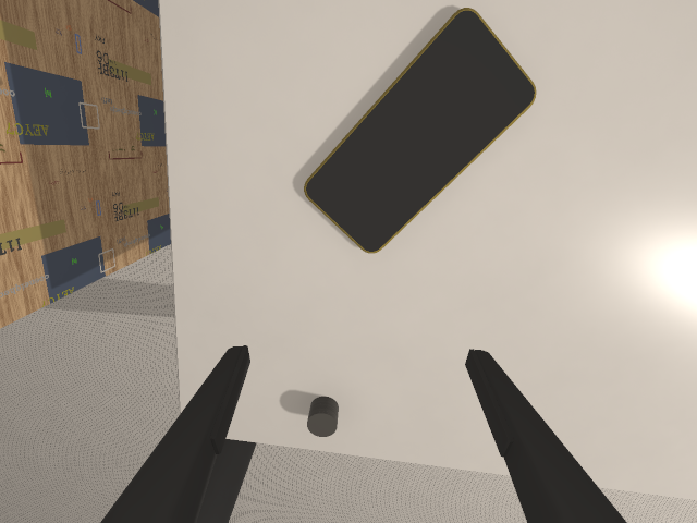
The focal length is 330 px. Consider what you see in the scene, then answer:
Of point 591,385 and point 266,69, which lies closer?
point 266,69

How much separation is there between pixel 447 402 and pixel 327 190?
0.224 m

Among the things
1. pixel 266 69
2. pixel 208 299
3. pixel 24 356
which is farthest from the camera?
pixel 24 356

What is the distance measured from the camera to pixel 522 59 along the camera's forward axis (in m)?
0.214

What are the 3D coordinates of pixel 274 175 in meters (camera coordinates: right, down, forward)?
(-0.055, -0.064, 0.244)

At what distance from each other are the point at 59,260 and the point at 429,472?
4.052ft

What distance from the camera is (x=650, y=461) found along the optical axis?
31.9 centimetres

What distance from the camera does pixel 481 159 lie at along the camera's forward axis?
0.235m

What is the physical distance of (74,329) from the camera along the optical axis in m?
1.018

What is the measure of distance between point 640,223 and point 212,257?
0.333m

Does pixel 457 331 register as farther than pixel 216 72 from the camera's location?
Yes

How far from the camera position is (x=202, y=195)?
0.251 m

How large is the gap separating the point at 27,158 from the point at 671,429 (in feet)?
2.755

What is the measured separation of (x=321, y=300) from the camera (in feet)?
0.906

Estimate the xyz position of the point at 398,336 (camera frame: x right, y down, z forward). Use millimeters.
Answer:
(43, 65, 285)

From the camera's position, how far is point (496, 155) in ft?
0.767

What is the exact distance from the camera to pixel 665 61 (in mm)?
211
